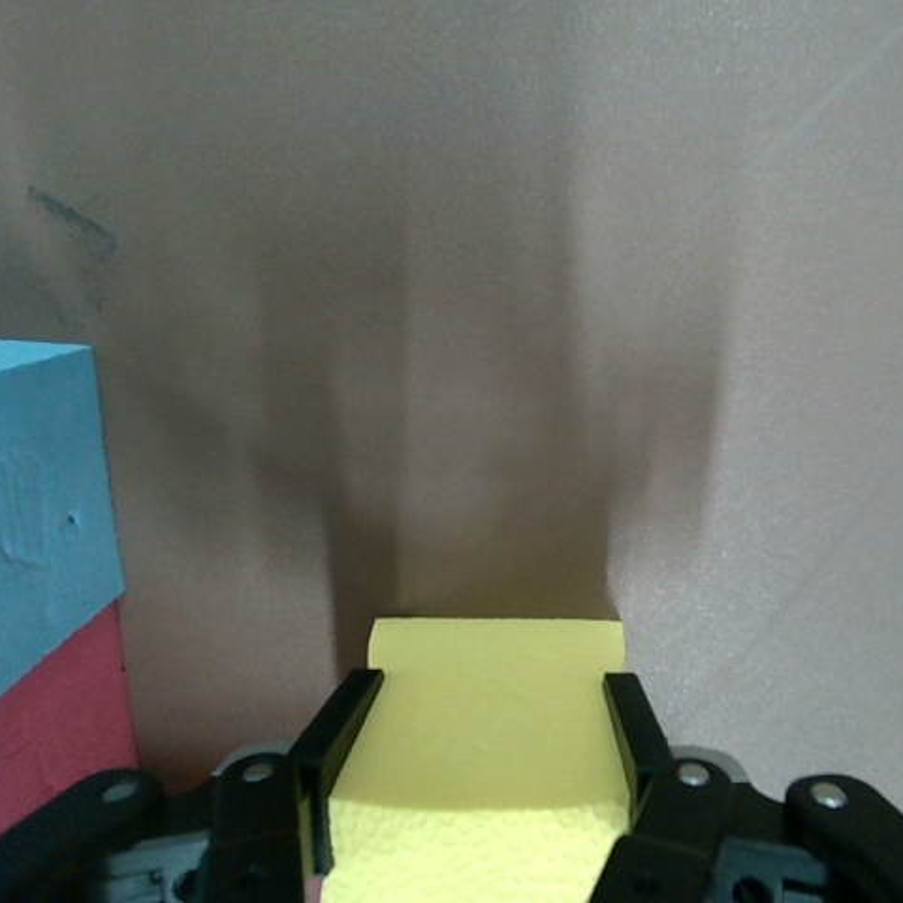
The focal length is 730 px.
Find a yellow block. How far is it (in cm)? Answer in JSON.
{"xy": [480, 789], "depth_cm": 12.7}
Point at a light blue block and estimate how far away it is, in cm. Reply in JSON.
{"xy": [25, 540], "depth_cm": 14.3}
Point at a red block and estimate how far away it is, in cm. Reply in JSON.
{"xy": [57, 728], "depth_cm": 15.9}
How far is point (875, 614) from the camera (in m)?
0.17
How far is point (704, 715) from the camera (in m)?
0.18
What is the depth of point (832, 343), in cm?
15.6
